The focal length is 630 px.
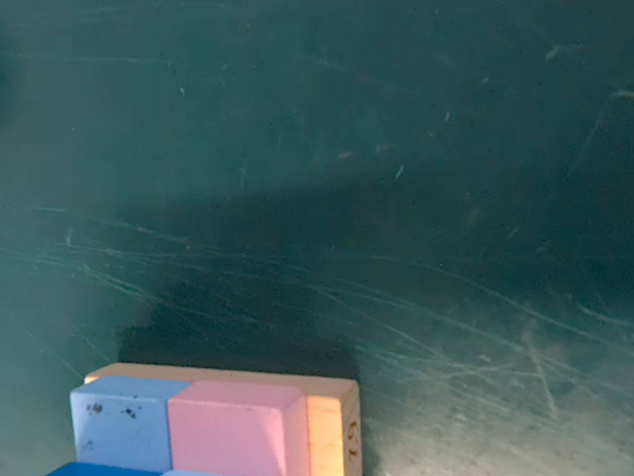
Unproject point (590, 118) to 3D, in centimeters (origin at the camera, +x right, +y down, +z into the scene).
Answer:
(5.5, -2.2, 13.2)

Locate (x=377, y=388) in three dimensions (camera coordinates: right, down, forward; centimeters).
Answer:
(1.5, 3.5, 15.3)

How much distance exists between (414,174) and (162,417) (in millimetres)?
78

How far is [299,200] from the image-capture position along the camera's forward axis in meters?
0.156

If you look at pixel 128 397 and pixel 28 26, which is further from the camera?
pixel 28 26

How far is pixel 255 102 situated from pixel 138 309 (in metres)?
0.064

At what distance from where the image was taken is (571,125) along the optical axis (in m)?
0.134

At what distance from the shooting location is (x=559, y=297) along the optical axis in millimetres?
137

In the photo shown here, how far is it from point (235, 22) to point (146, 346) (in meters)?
0.086

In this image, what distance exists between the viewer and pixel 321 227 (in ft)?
0.508

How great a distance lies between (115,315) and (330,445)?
0.076 meters

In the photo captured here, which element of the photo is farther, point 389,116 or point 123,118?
point 123,118

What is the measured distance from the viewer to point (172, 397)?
0.469 feet

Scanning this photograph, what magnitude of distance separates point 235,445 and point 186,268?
52 millimetres

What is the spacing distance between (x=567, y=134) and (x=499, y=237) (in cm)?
2.4

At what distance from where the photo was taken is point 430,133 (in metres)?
0.144

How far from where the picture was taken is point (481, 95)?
0.457 feet

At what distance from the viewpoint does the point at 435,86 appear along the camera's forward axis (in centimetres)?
14.2

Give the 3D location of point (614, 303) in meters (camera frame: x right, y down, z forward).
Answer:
(0.061, 0.013, 0.133)

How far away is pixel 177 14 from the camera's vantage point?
0.164 metres

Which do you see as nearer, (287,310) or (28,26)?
(287,310)
